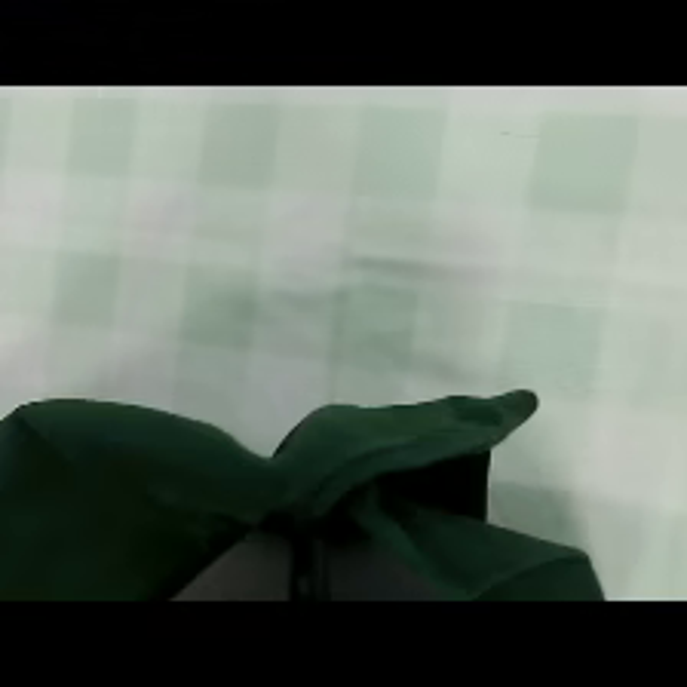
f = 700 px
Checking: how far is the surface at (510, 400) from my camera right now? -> About 302 mm.
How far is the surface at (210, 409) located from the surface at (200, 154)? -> About 125 mm.
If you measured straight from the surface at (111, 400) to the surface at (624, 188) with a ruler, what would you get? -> About 257 mm.
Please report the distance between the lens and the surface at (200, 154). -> About 344 mm.
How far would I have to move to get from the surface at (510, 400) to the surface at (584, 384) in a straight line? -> About 30 mm.
